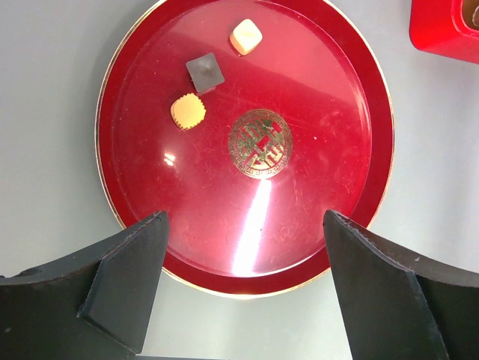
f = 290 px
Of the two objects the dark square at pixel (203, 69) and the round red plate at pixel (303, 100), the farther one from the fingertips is the round red plate.
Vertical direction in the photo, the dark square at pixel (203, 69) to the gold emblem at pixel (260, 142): down.
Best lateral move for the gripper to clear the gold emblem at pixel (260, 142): left.
